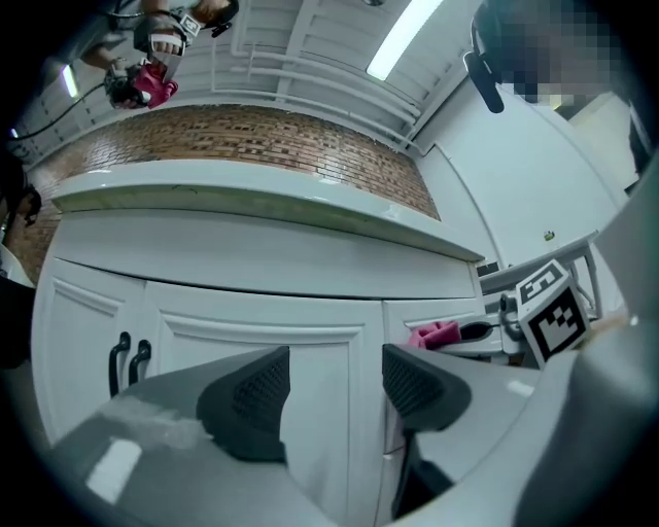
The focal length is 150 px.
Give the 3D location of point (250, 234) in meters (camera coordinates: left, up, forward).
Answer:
(0.096, 0.037, 0.170)

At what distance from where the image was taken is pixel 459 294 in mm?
271

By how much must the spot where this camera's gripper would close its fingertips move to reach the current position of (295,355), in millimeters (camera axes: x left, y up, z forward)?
(47, -41, 36)

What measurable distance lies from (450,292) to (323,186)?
29.8 centimetres

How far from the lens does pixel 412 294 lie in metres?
0.22

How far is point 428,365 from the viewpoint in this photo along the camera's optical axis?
0.182ft

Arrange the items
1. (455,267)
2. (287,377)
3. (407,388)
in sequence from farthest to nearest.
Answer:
(455,267) → (287,377) → (407,388)

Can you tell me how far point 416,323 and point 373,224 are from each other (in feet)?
0.51

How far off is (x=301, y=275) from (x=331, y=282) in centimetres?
3.7

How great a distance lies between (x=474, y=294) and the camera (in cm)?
29.4

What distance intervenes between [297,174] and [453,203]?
1591 millimetres

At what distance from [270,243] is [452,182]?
174.4cm

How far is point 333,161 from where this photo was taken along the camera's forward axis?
1.03 meters

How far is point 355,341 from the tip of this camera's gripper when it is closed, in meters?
0.07

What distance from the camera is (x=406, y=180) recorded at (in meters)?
1.31

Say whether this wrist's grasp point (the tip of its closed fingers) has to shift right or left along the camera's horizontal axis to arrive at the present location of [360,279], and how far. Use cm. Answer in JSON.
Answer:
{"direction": "right", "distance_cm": 2.9}

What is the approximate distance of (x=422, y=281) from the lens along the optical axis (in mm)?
241

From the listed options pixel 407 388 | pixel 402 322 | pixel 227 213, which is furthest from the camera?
pixel 402 322

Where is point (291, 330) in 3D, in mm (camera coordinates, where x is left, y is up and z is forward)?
(41, -68, 150)

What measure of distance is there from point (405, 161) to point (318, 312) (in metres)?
2.01

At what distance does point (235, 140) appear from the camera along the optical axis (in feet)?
2.64

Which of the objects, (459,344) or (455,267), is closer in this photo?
(459,344)

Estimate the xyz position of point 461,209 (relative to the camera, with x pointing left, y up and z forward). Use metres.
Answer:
(-1.133, 0.488, 1.086)

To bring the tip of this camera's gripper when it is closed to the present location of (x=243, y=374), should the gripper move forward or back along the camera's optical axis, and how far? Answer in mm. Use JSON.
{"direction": "back", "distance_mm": 57}

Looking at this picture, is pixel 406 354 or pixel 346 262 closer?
pixel 406 354

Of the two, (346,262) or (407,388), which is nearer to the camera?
(407,388)

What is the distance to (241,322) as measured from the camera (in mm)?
136
